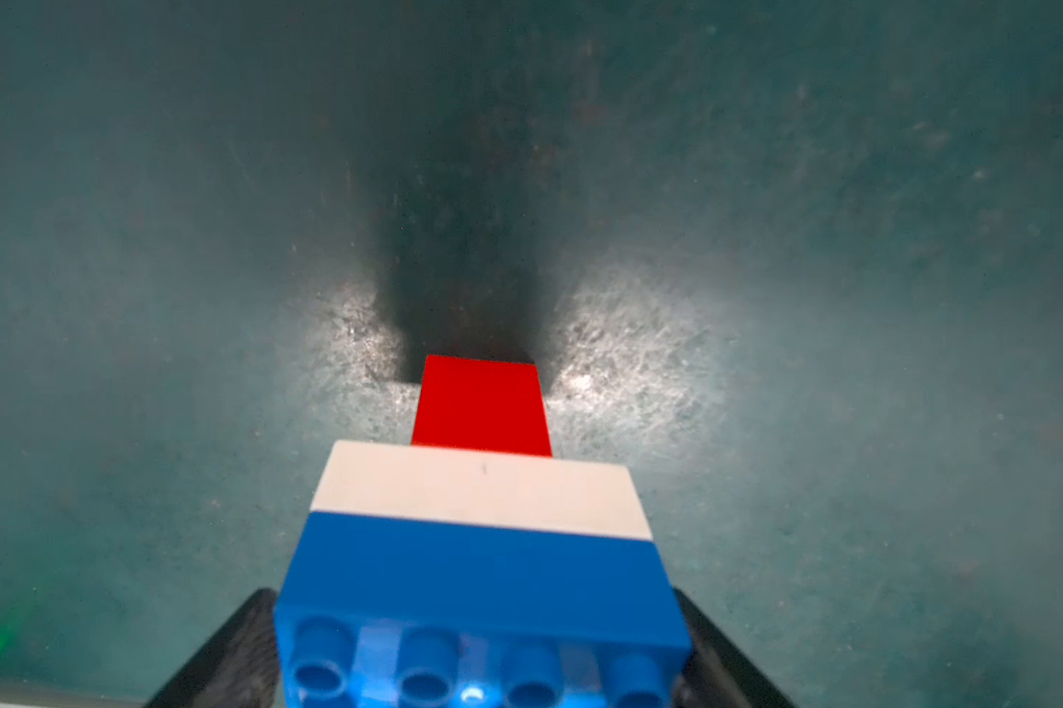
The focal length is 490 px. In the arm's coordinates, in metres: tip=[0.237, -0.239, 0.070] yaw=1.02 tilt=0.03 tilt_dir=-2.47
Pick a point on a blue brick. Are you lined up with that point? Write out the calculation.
Blue brick: pixel (480, 585)
Spot straight below the gripper: (466, 628)
Gap right in the picture ≈ 0.003 m
Gap up in the picture ≈ 0.024 m
Picture right, in the arm's axes = (cos(yaw), sin(yaw)) = (cos(1.02), sin(1.02)) = (0.523, 0.852)
Picture up, in the arm's axes = (-sin(yaw), cos(yaw)) = (-0.852, 0.523)
Move = gap right * picture right + gap up * picture up = 0.003 * (0.523, 0.852) + 0.024 * (-0.852, 0.523) = (-0.019, 0.015) m
New position = tip + move = (0.237, -0.239) + (-0.019, 0.015) = (0.218, -0.224) m
Distance to move = sqrt((-0.019)^2 + 0.015^2) = 0.024 m
Lined up (within 0.02 m)? 0.024 >= 0.02, so no
